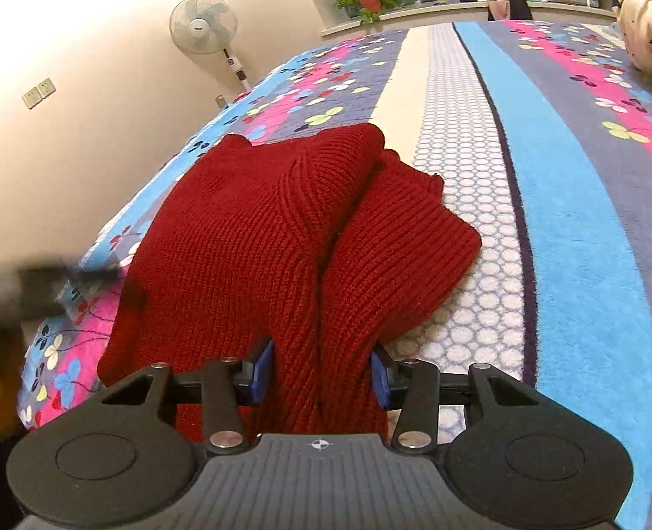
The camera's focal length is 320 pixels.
the point at (555,262) observed depth:
0.197 metres
farther target (the point at (85,163), the point at (517,112)):
The point at (85,163)
sensor-to-point at (527,124) distance:
0.334 metres
the point at (333,191) z distance from camera:
0.215 metres
closer to viewer the point at (484,173) vs the point at (318,409):
The point at (318,409)
